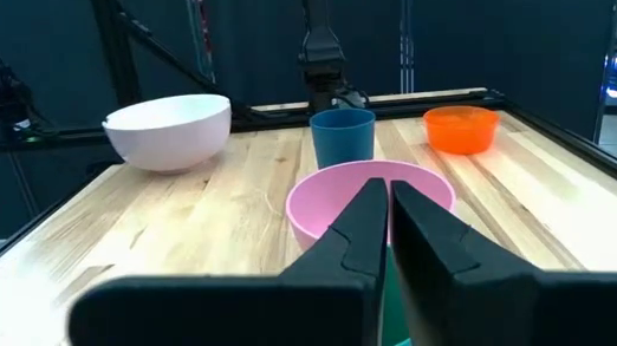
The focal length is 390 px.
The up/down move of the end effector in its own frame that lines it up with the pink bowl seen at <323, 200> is 13.2 centimeters down.
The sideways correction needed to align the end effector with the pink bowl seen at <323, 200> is 3.7 centimeters to the left.
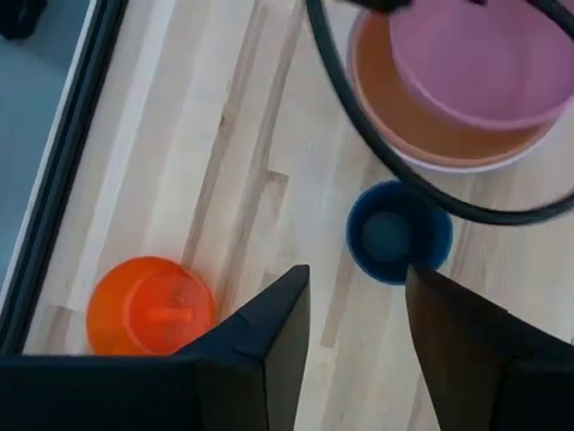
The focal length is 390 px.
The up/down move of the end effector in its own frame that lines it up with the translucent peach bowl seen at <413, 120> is 2.4 centimeters up.
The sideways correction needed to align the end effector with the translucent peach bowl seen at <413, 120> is 6.5 centimeters to the right.
